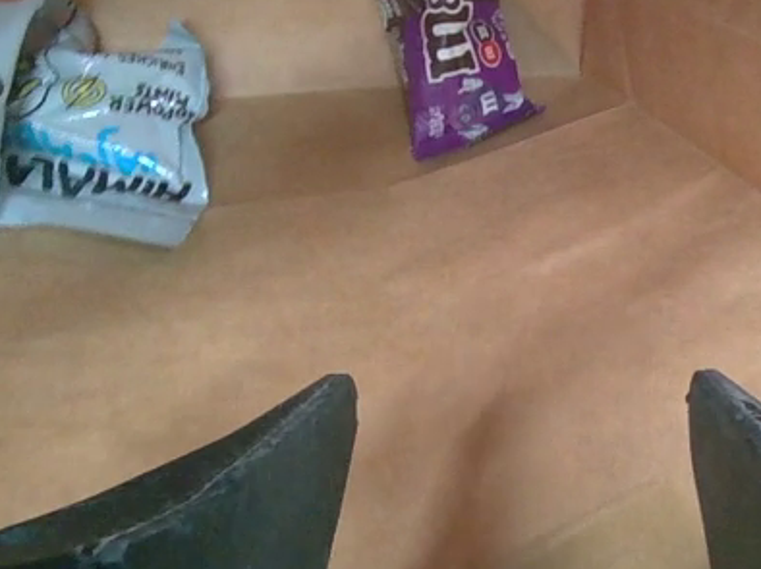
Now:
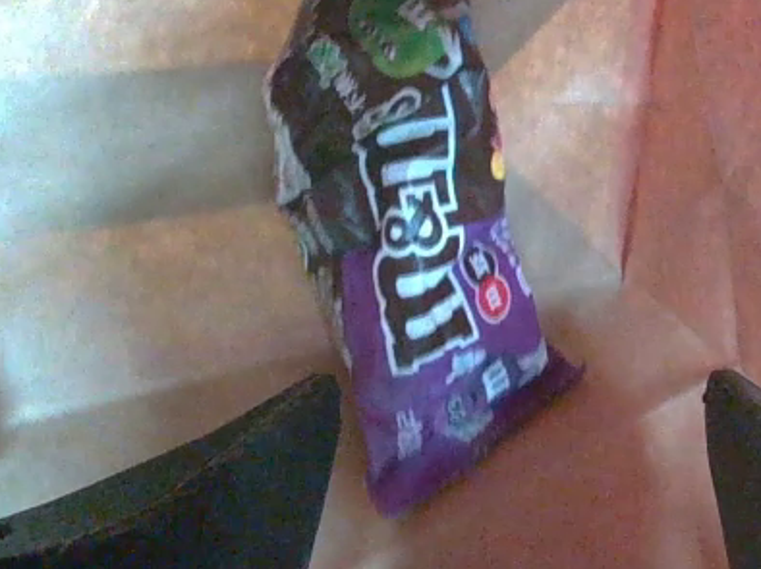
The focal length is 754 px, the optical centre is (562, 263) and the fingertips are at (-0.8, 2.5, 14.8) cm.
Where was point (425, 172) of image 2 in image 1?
out of view
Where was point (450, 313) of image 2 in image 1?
[463, 52]
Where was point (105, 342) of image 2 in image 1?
[276, 59]
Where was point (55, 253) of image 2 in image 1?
[253, 3]
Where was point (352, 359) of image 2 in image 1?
[408, 77]
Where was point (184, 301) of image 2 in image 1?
[317, 42]
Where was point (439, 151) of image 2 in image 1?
out of view
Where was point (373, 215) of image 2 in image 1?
out of view
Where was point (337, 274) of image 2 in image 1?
[402, 28]
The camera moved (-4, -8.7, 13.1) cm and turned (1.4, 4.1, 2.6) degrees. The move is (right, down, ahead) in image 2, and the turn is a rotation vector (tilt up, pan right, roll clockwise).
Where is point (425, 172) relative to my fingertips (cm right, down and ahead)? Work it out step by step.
Match in image 1: out of view, so can't triangulate
Depth by eye: about 16.1 cm
Right of the camera = (x - centre x) * depth / focal length = (425 - 562) * 16.1 / 754 = -2.9 cm
Down from the camera = (y - centre y) * depth / focal length = (172 - 263) * 16.1 / 754 = -1.9 cm
From the fingertips = (right, down, depth) - fingertips = (-2.9, -1.9, 16.1) - (-0.8, 2.5, 14.8) = (-2.1, -4.4, 1.3) cm
Between the fingers? no
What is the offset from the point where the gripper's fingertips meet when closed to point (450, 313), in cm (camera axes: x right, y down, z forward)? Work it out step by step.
Match in image 1: (463, 52)
Lens distortion: small
With the camera's turn undone = (463, 52) rotated by (-1.4, -4.1, -2.6) degrees = (399, 75)
Disparity in y = 75 - 313 = -238 px
Pixels from centre = 75 - 263 = -188 px
Depth = (focal length * move down - pixels from centre * move ahead) / disparity = (754 * (-8.7) - (-188) * 13.1) / (-238) = (-6559.8 - (-2462.8)) / (-238) = -4097 / (-238) = 17.2 cm
Right of the camera = (x - centre x) * depth / focal length = (450 - 562) * 17.2 / 754 = -2.6 cm
Down from the camera = (y - centre y) * depth / focal length = (313 - 263) * 17.2 / 754 = 1.1 cm
From the fingertips = (right, down, depth) - fingertips = (-2.6, 1.1, 17.2) - (-0.8, 2.5, 14.8) = (-1.8, -1.4, 2.4) cm
Between the fingers? no
